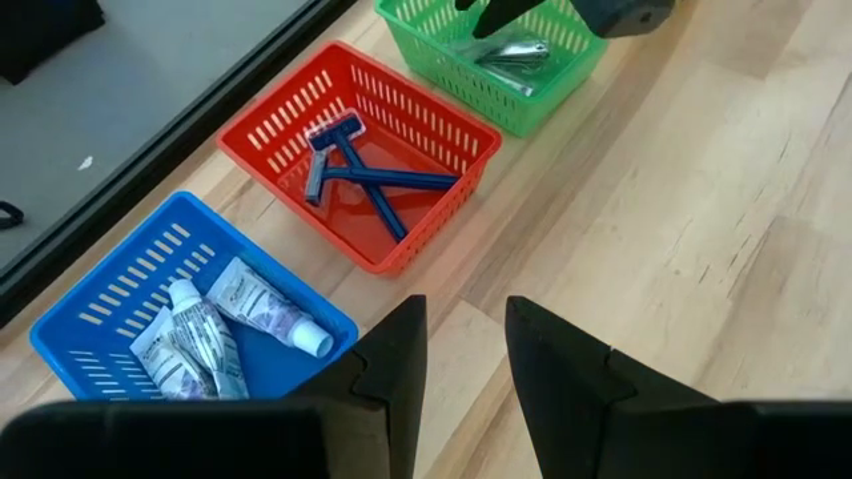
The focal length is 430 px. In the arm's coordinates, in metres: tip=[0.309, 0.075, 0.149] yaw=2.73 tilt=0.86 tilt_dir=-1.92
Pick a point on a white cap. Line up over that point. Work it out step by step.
White cap: at (312, 339)
Spot straight below the gripper: (471, 410)
Offset right in the image ~ -0.090 m
Offset up in the image ~ 0.037 m
Image right, in the arm's axes = (cos(yaw), sin(yaw)) = (cos(2.73), sin(2.73)) = (-0.916, 0.400)
Image up, in the arm's axes = (-sin(yaw), cos(yaw)) = (-0.400, -0.916)
Move = offset right * image right + offset up * image up = -0.090 * (-0.916, 0.400) + 0.037 * (-0.400, -0.916) = (0.068, -0.070) m
Goal = tip + move = (0.309, 0.075) + (0.068, -0.070) = (0.377, 0.005) m
Length of the move = sqrt(0.068**2 + (-0.070)**2) = 0.098 m
Already lined up (within 0.02 m)? 0.098 >= 0.02, so no
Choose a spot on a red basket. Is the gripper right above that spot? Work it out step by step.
Red basket: at (424, 137)
Spot straight below the gripper: (471, 410)
Offset right in the image ~ -0.024 m
Offset up in the image ~ 0.176 m
Image right, in the arm's axes = (cos(yaw), sin(yaw)) = (cos(2.73), sin(2.73)) = (-0.916, 0.400)
Image up, in the arm's axes = (-sin(yaw), cos(yaw)) = (-0.400, -0.916)
Move = offset right * image right + offset up * image up = -0.024 * (-0.916, 0.400) + 0.176 * (-0.400, -0.916) = (-0.048, -0.171) m
Goal = tip + move = (0.309, 0.075) + (-0.048, -0.171) = (0.261, -0.096) m
Length of the move = sqrt((-0.048)**2 + (-0.171)**2) = 0.178 m
Lined up (within 0.02 m)? 0.178 >= 0.02, so no
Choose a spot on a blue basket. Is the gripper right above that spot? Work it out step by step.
Blue basket: at (184, 244)
Spot straight below the gripper: (471, 410)
Offset right in the image ~ -0.179 m
Offset up in the image ~ 0.098 m
Image right, in the arm's axes = (cos(yaw), sin(yaw)) = (cos(2.73), sin(2.73)) = (-0.916, 0.400)
Image up, in the arm's axes = (-sin(yaw), cos(yaw)) = (-0.400, -0.916)
Move = offset right * image right + offset up * image up = -0.179 * (-0.916, 0.400) + 0.098 * (-0.400, -0.916) = (0.125, -0.161) m
Goal = tip + move = (0.309, 0.075) + (0.125, -0.161) = (0.434, -0.086) m
Length of the move = sqrt(0.125**2 + (-0.161)**2) = 0.204 m
Lined up (within 0.02 m)? 0.204 >= 0.02, so no
